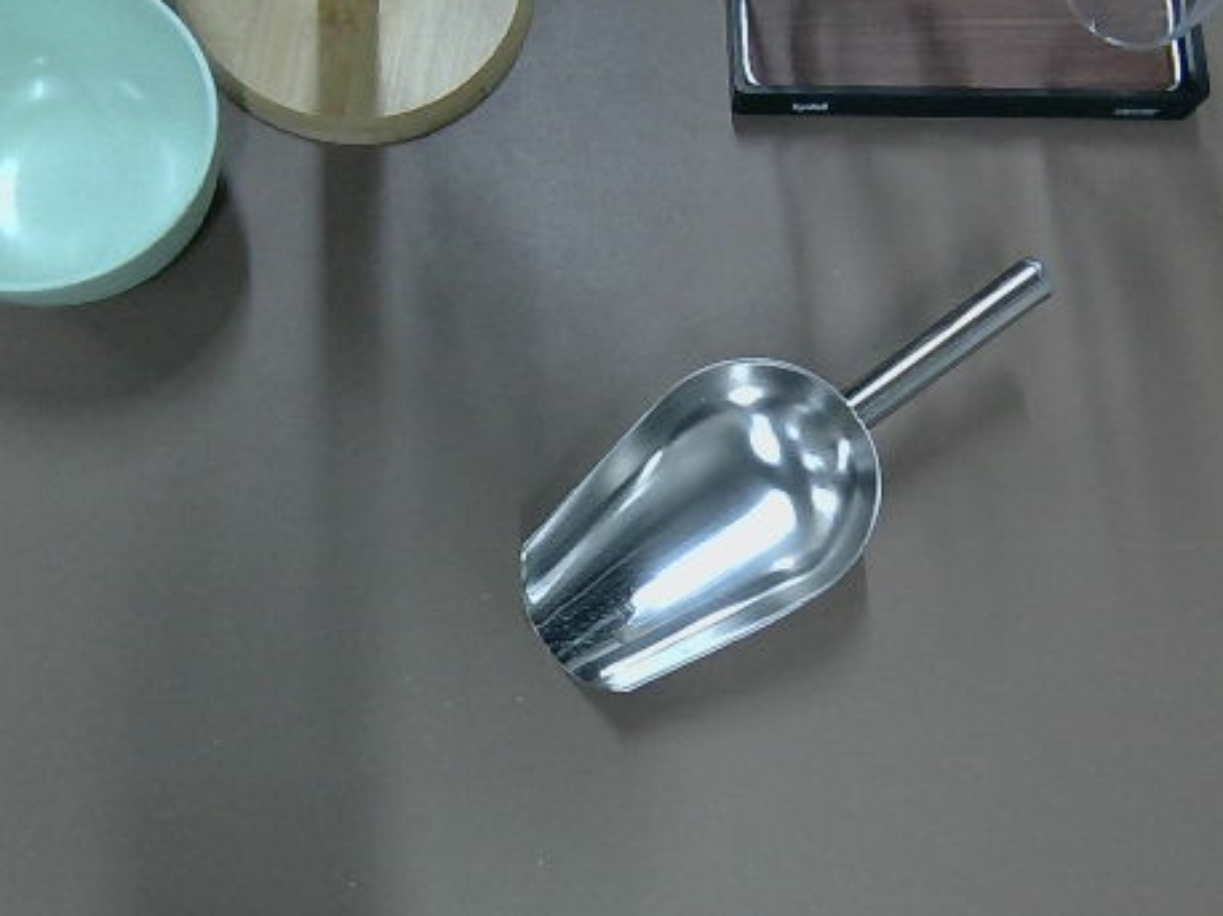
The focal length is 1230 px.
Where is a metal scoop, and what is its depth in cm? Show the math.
Pixel: (732, 503)
Edge pixels: (706, 368), (868, 531)
Span in pixels = sqrt((868 - 706)^2 + (531 - 368)^2) = 230 px
Actual span: about 8.9 cm
Depth = focal length * actual span / span in pixels = 1230 * 8.9 / 230 = 47.6 cm
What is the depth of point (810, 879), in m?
0.48
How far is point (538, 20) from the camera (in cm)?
53.9
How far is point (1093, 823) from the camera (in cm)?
49.4
